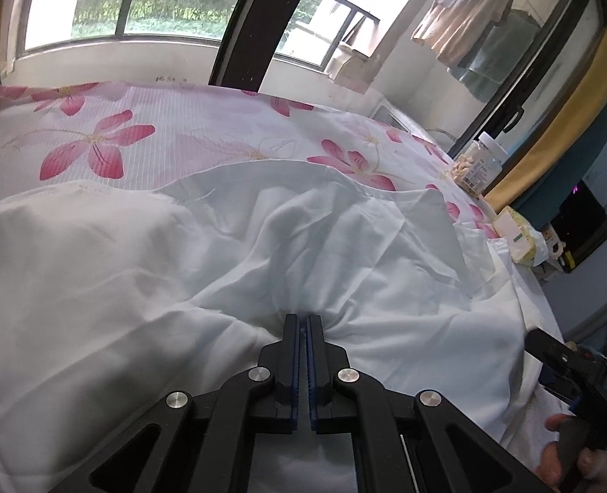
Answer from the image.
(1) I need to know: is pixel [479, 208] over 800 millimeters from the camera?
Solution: no
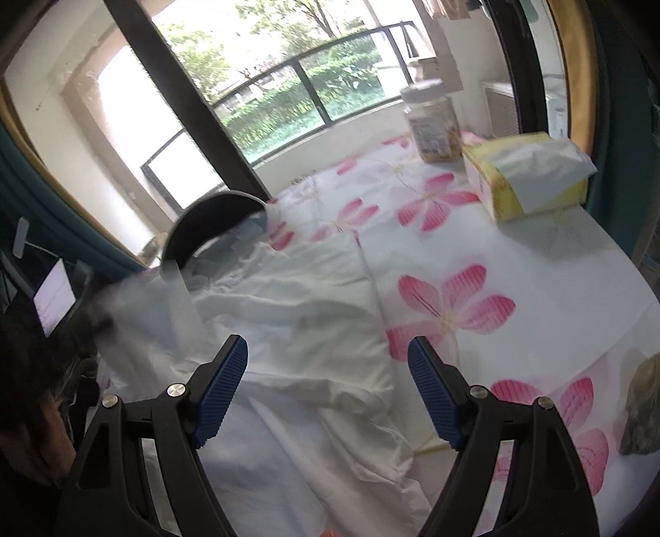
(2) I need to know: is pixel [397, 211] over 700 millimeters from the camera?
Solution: no
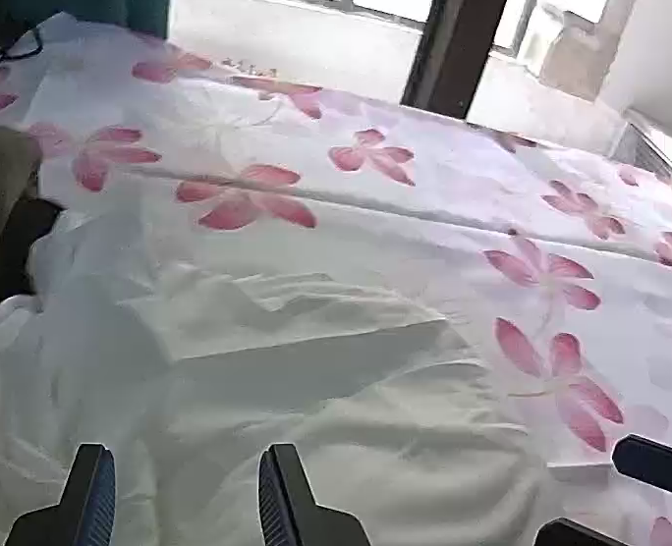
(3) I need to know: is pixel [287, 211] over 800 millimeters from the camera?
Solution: no
